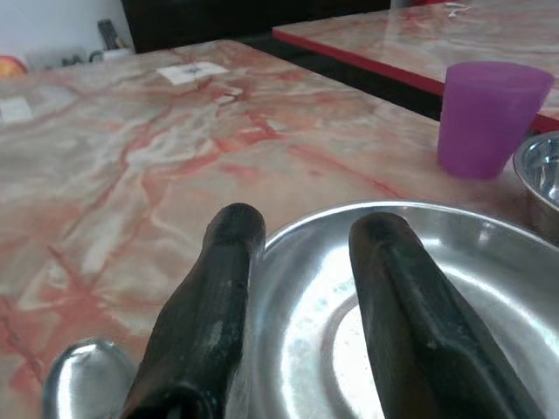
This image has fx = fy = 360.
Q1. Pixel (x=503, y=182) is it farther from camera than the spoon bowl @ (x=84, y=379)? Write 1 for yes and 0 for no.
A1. 1

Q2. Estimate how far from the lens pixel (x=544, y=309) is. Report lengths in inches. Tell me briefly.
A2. The z-distance from the camera to pixel (x=544, y=309) is 7.1 in.

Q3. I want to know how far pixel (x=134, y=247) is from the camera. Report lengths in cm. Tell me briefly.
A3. The distance between the lens and pixel (x=134, y=247) is 25.1 cm.

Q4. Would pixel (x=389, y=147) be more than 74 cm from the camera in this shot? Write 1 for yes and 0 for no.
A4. 0

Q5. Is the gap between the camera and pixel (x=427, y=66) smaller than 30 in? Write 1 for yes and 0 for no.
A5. 1

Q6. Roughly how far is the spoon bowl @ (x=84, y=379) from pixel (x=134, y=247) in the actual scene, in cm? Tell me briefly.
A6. The spoon bowl @ (x=84, y=379) and pixel (x=134, y=247) are 10.8 cm apart.

